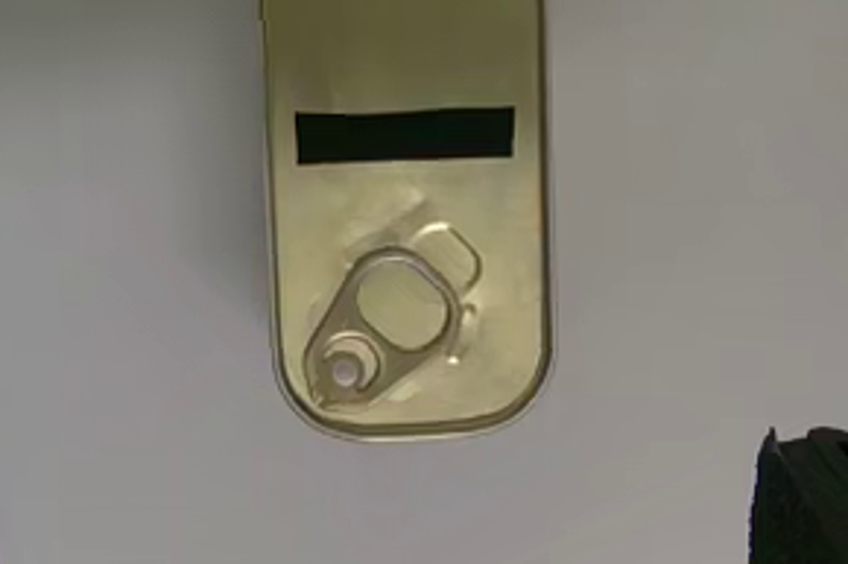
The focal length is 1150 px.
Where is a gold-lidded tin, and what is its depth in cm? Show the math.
Location: (407, 232)
Edge pixels: (267, 180), (548, 175)
Size in the image = √((548 - 267)² + (180 - 175)²) = 281 px
Actual size ≈ 5.6 cm
Distance = focal length × actual size / size in the image = 1150 × 5.6 / 281 = 22.9 cm
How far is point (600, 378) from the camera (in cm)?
28.5
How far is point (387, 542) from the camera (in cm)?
28.0
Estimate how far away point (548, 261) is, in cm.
23.4
